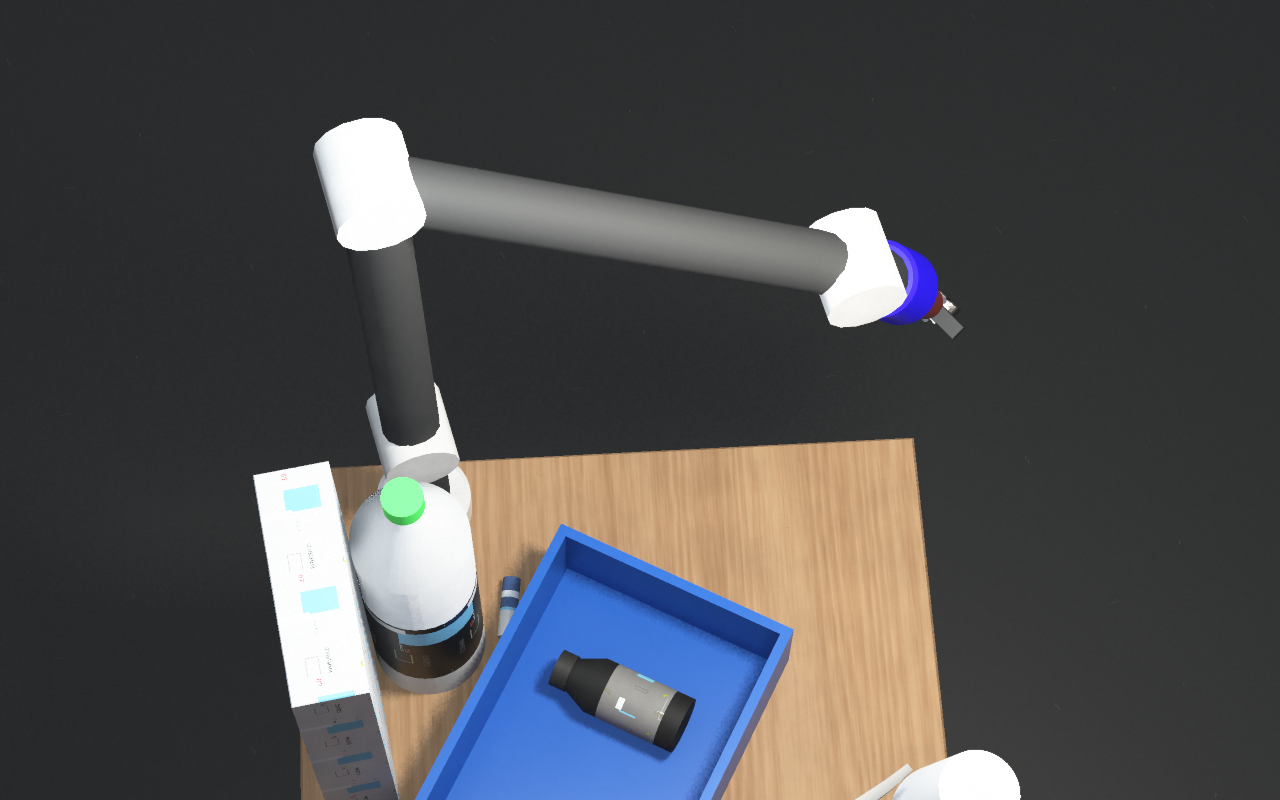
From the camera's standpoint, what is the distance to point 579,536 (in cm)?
219.0

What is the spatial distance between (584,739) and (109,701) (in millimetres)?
842

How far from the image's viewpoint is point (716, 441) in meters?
2.995

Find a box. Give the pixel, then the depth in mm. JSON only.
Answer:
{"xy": [325, 634], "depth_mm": 1911}

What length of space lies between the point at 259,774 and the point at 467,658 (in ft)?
2.404

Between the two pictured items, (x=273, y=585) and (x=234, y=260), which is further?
(x=234, y=260)

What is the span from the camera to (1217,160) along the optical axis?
3135 millimetres

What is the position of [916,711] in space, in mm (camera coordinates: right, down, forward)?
(218, 246, 2213)

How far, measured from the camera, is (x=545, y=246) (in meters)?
1.820

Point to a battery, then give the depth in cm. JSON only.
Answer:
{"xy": [508, 601], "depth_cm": 223.3}

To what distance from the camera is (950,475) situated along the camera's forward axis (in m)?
2.980

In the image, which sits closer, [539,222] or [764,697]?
[539,222]

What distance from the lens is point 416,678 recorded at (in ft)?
7.156

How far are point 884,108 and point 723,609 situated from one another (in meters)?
1.124

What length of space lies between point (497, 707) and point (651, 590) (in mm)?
152

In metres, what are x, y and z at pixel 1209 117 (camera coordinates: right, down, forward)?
(0.640, -0.318, 3.157)

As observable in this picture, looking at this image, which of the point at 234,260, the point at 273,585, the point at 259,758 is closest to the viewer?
the point at 273,585

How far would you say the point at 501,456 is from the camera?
9.797ft

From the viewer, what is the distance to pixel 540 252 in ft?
10.117
